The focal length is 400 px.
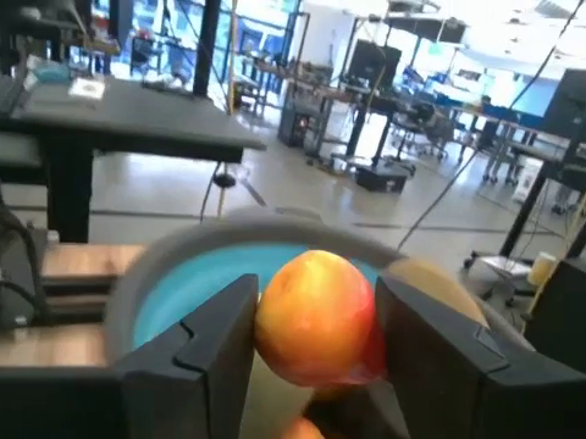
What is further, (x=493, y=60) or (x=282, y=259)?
(x=493, y=60)

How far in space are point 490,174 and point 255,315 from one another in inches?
251.74

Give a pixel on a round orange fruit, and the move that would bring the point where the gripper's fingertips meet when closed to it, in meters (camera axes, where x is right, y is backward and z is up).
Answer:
(315,318), offset (-0.004, 0.027, -0.001)

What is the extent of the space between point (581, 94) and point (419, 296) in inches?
115.42

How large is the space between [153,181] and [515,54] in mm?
4670

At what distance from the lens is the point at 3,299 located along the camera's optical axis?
0.420m

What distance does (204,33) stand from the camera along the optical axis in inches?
46.35

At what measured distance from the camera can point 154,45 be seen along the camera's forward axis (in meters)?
4.199

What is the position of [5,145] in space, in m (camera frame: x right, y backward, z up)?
(-0.536, -0.724, 0.138)

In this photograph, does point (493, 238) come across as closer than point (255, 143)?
No

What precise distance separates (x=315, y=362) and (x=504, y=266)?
321.0 cm

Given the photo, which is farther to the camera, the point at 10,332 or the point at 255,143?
the point at 255,143

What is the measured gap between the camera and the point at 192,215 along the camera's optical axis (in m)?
2.736

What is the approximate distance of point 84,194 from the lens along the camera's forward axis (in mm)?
752

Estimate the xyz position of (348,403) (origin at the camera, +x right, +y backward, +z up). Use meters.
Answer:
(0.026, -0.183, -0.085)

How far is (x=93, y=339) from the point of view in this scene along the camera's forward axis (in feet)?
1.424

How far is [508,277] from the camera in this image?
107.73 inches

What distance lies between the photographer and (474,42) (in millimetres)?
5068
